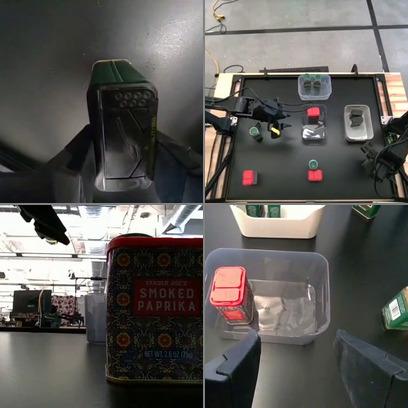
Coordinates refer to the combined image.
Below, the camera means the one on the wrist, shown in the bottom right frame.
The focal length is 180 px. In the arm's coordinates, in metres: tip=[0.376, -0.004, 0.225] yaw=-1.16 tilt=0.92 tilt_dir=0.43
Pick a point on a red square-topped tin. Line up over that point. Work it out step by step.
Red square-topped tin: pixel (230, 294)
Spot straight below the gripper: (291, 392)
Offset right in the image ≈ -0.083 m
Offset up in the image ≈ 0.114 m
Image right, in the arm's axes = (cos(yaw), sin(yaw)) = (cos(-1.16), sin(-1.16)) = (0.399, -0.917)
Image up, in the arm's axes = (-sin(yaw), cos(yaw)) = (0.917, 0.399)
Move = offset right × image right + offset up × image up = -0.083 × (0.399, -0.917) + 0.114 × (0.917, 0.399) = (0.071, 0.122) m
Goal = tip + move = (0.376, -0.004) + (0.071, 0.122) = (0.447, 0.118) m
Length of the move = √(0.071² + 0.122²) = 0.141 m
Lined up already (within 0.02 m)? 0.141 ≥ 0.02, so no
